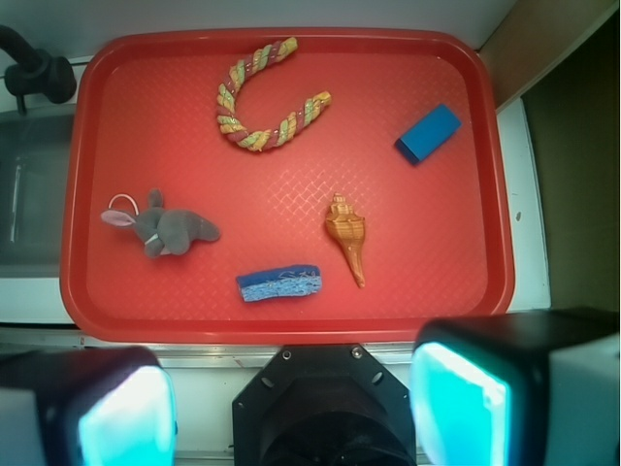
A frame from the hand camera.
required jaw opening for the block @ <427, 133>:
3.1cm.
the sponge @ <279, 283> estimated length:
7.2cm.
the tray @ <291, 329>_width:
41.0cm.
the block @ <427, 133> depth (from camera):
30.5cm.
